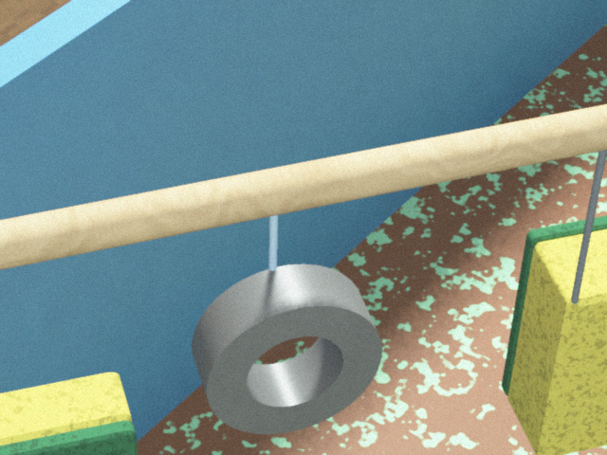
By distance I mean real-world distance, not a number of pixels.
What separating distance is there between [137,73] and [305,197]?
31.2cm

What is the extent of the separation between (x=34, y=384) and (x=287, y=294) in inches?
14.04

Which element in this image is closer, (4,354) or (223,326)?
(223,326)

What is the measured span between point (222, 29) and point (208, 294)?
17.6 cm

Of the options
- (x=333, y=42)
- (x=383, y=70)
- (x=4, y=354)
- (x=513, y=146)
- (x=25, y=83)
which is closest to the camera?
(x=513, y=146)

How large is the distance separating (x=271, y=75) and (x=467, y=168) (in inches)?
15.54

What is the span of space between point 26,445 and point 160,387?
0.443 metres

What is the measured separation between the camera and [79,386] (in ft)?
1.771

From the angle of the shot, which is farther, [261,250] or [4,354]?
[261,250]

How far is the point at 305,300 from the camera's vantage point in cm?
52.7

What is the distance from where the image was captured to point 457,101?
111.8cm

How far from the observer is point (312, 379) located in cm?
56.0

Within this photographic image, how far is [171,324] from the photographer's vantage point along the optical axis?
3.090 feet

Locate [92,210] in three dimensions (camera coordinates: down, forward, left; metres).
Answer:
(-0.005, 0.497, 0.061)

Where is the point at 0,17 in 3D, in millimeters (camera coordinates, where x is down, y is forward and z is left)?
(-346, 2824, 499)

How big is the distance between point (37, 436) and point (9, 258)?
0.217 feet

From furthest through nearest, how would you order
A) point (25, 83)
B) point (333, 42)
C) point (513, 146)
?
1. point (333, 42)
2. point (25, 83)
3. point (513, 146)

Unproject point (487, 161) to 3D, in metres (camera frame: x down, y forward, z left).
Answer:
(-0.020, 0.525, -0.056)

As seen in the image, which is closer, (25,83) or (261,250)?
(25,83)

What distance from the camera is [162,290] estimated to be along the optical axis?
91.7cm

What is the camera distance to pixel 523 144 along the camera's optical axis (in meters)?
0.527

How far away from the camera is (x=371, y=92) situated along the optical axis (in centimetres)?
101.1

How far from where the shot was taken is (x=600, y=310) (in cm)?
60.0
